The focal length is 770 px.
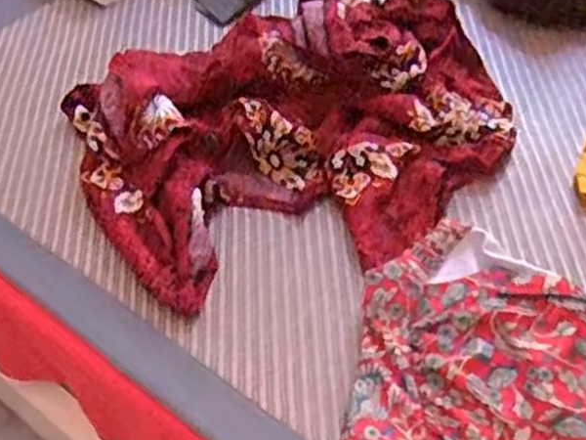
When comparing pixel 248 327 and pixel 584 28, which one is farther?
pixel 584 28

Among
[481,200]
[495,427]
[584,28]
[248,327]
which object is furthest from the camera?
[584,28]

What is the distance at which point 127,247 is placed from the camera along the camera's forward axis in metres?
0.574

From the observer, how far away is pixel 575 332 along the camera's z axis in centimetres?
50.9

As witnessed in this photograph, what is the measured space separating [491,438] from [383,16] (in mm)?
402

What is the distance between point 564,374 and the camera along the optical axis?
1.618ft

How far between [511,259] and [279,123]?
0.689ft

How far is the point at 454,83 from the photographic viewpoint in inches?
26.74

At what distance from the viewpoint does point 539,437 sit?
47.4 cm

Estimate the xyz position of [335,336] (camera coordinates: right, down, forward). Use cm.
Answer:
(3.0, 8.2, 54.2)

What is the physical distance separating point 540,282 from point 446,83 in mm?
220

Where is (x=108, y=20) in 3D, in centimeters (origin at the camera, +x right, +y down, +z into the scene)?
(-19.1, -20.8, 80.2)

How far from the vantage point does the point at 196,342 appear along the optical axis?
539mm

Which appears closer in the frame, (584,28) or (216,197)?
(216,197)

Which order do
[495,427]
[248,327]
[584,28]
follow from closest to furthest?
[495,427]
[248,327]
[584,28]

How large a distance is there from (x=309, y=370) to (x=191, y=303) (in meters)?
0.099

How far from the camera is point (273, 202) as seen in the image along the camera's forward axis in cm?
61.6

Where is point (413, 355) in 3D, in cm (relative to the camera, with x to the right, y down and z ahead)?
(8.0, 9.0, 51.1)

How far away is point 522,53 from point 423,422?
0.386 m

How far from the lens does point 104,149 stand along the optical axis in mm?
628

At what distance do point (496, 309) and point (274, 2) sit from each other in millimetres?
424

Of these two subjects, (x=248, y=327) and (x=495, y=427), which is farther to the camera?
(x=248, y=327)

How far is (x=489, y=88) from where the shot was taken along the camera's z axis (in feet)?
2.236
